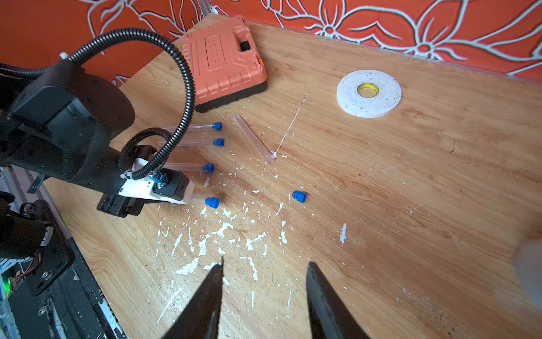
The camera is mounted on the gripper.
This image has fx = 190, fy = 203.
how far till the fingertips are even with the unplugged bare tube at (238, 119)
[a] 366 millimeters
[b] 554 millimeters
Answer: a
Is the blue stopper at (300, 195) on the gripper's right or left side?
[a] left
[b] right
Answer: b
Follow the gripper's pointing line: does it get within 35 millimeters of the unplugged bare tube at (238, 119)?
[a] Yes
[b] No
Answer: b
Should you shift left or right to be lined up with the translucent tape roll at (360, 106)?
[a] left
[b] right
Answer: b
how far do I still have to push forward to be even with the blue stopper at (300, 195)
[a] 28 millimeters
[b] 102 millimeters
[c] 53 millimeters
[d] 195 millimeters
Answer: d
How far is the translucent tape roll beyond where the jaws currently end, along the gripper axis?
[a] 211 millimeters
[b] 330 millimeters
Answer: b
